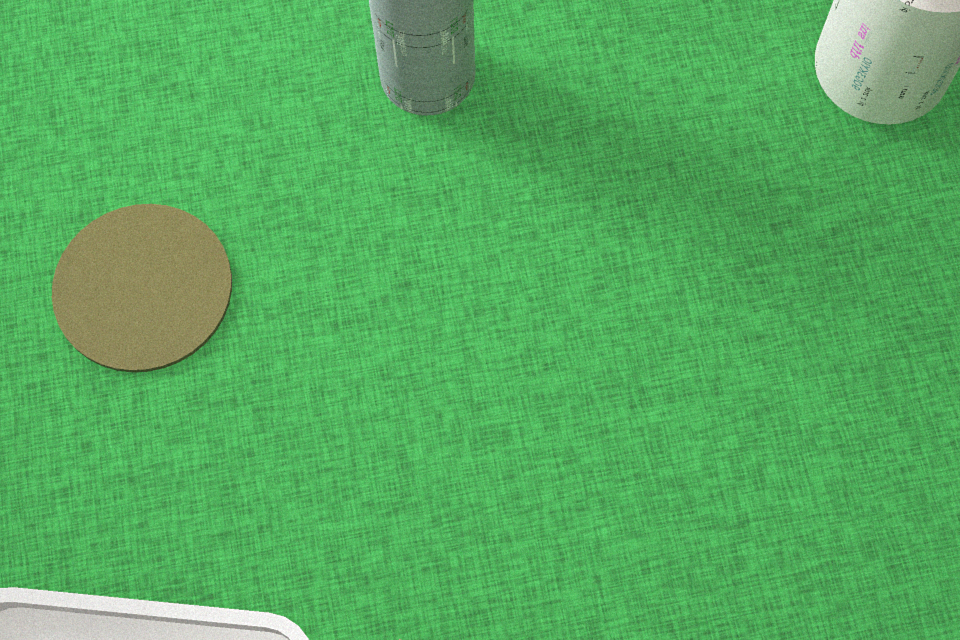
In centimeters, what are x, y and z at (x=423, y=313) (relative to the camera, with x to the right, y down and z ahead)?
(-3.0, -0.3, 79.3)

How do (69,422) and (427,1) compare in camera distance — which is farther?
(69,422)

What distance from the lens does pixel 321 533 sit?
753mm

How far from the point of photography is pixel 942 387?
776 millimetres

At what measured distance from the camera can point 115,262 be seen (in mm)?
801

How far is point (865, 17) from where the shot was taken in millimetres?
751

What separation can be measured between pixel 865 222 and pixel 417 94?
0.819ft

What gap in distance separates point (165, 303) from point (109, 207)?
6.8cm

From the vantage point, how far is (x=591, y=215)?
0.812 m

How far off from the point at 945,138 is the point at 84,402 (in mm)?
483

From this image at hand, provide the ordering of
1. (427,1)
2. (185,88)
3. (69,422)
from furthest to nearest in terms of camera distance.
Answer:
(185,88) > (69,422) > (427,1)

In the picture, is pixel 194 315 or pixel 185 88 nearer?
pixel 194 315

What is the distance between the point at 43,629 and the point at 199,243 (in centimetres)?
21.3

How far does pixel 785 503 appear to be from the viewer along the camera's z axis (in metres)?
0.755

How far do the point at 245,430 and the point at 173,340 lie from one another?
6.2 centimetres

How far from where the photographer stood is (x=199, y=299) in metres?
0.793

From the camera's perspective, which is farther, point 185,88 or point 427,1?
point 185,88

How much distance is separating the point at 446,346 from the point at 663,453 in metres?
0.125

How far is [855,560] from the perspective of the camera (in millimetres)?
745

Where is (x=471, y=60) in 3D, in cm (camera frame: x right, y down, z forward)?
(-0.5, -13.9, 80.8)

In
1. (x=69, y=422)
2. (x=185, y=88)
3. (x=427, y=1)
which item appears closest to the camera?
(x=427, y=1)

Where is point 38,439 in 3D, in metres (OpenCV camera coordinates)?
(-0.226, 0.061, 0.771)

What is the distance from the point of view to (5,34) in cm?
85.6
